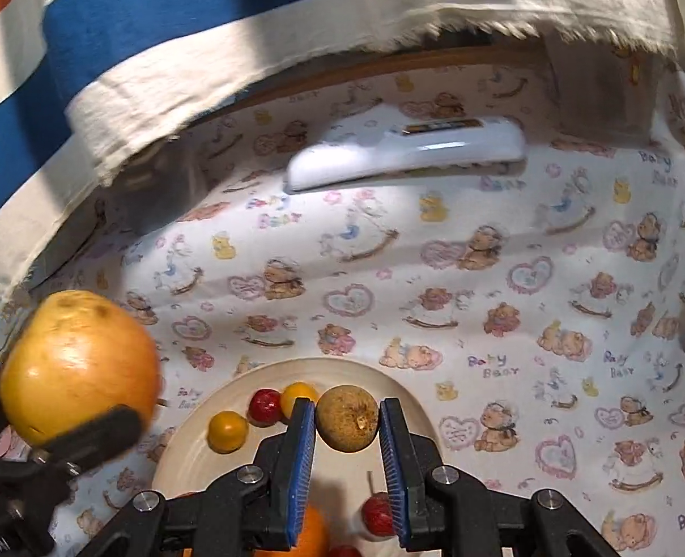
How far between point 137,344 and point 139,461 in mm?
190

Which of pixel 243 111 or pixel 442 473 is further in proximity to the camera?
pixel 243 111

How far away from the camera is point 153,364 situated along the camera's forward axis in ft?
0.429

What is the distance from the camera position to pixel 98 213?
34.5 centimetres

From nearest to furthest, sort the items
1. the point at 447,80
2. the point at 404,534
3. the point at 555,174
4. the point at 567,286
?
the point at 404,534 → the point at 555,174 → the point at 567,286 → the point at 447,80

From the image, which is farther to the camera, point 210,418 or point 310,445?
point 210,418

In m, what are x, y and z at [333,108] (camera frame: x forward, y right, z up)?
(0.284, -0.008, 0.152)

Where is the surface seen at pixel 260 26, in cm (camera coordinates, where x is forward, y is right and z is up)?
(17.0, -5.0, 15.8)

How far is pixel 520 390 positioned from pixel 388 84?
0.269m

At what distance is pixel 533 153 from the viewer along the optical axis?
17.0 centimetres

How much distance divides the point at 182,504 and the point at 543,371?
24.3 centimetres

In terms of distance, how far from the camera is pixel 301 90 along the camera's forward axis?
287 millimetres

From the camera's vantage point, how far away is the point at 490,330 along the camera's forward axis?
25.1 centimetres

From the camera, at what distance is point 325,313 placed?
254mm

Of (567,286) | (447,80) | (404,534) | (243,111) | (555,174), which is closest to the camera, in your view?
(404,534)

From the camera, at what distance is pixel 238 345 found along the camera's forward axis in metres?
0.284

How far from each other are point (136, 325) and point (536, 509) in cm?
16.1

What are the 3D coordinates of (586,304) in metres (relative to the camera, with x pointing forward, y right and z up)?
(0.217, 0.185, -0.015)

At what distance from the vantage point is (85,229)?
32.6 centimetres

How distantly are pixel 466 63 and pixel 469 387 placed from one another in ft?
0.892

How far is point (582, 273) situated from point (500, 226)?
0.082m

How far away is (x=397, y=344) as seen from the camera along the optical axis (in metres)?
0.267

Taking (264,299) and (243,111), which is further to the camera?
(243,111)
